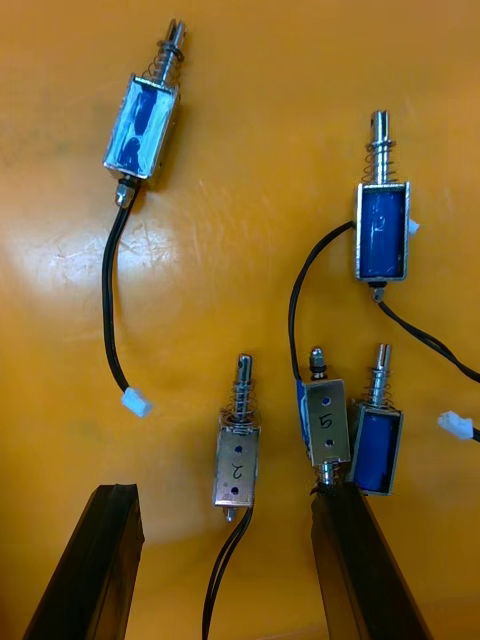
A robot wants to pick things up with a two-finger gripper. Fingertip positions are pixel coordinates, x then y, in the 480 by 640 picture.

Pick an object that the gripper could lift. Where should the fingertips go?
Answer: [[76, 191], [189, 210]]

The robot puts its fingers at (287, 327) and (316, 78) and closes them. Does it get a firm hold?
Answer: No

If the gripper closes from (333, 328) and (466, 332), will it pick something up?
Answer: No

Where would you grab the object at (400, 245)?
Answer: [[312, 213], [422, 212]]

